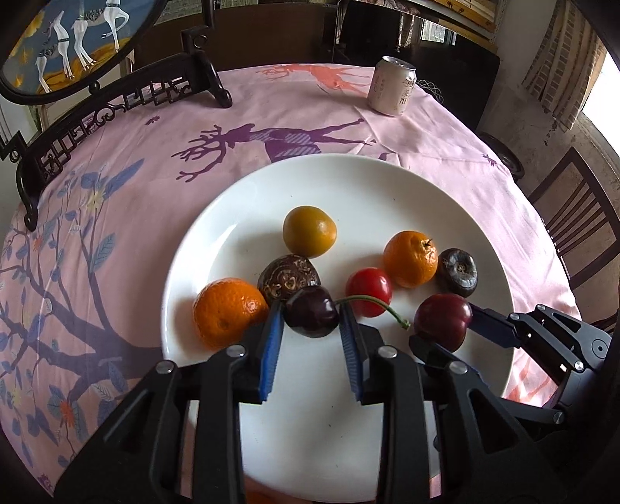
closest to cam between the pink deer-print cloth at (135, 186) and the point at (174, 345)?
point at (174, 345)
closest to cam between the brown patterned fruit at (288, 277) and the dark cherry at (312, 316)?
dark cherry
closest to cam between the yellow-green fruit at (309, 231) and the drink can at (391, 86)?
yellow-green fruit
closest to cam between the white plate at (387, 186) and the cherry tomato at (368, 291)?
cherry tomato
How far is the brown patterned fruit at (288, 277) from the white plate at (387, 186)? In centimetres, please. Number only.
12.3
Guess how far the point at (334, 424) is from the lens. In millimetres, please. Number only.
118
